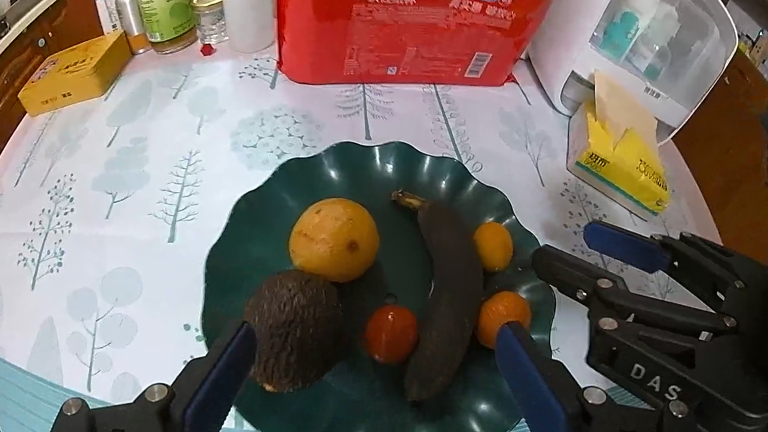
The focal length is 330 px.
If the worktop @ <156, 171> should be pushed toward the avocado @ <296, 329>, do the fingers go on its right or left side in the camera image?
Left.
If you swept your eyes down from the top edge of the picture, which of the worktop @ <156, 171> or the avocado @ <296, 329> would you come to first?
The worktop.
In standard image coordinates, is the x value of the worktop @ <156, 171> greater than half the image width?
No.
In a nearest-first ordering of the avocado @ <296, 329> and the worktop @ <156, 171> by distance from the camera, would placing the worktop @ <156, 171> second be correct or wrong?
Correct.
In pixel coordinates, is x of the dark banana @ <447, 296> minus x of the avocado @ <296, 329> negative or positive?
Positive.
